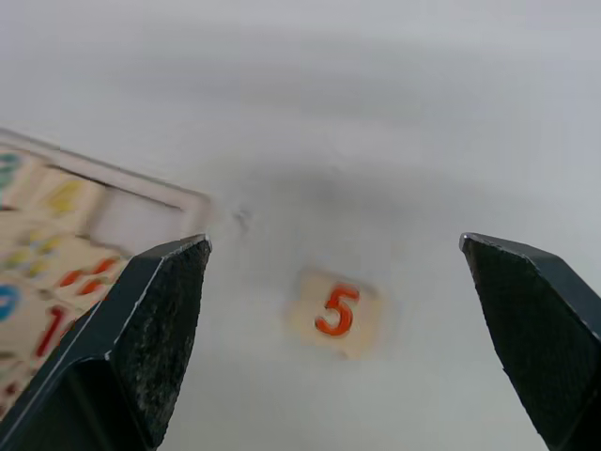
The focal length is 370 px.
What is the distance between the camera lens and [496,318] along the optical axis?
0.279 feet

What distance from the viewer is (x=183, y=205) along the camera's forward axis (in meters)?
0.177

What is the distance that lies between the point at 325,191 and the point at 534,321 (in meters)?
0.115

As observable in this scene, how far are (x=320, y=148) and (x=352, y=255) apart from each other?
0.056 meters

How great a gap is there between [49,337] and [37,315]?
0.013 metres

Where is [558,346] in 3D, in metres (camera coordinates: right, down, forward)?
(0.047, 0.022, 0.064)

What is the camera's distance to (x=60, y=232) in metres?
0.173

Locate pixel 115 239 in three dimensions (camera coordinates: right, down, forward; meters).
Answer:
(-0.086, 0.008, 0.172)

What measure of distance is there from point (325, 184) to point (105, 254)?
0.108m

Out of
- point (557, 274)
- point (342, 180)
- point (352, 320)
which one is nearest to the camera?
point (557, 274)

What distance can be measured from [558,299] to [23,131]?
0.244 m

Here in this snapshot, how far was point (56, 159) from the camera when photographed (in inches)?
7.42

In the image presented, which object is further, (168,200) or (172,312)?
(168,200)

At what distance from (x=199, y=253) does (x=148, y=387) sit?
0.039 m

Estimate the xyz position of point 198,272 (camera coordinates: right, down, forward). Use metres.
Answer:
(-0.025, 0.013, 0.093)

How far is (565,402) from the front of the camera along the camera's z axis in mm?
62

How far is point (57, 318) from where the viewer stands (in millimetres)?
159

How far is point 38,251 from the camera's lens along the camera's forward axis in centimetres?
17.1

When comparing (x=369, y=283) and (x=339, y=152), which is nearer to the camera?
(x=369, y=283)

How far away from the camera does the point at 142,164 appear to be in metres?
0.185

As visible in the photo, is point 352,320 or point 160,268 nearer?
point 160,268

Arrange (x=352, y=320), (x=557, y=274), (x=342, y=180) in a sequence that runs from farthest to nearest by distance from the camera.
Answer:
(x=342, y=180)
(x=352, y=320)
(x=557, y=274)

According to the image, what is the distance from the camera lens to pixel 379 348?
5.83 inches
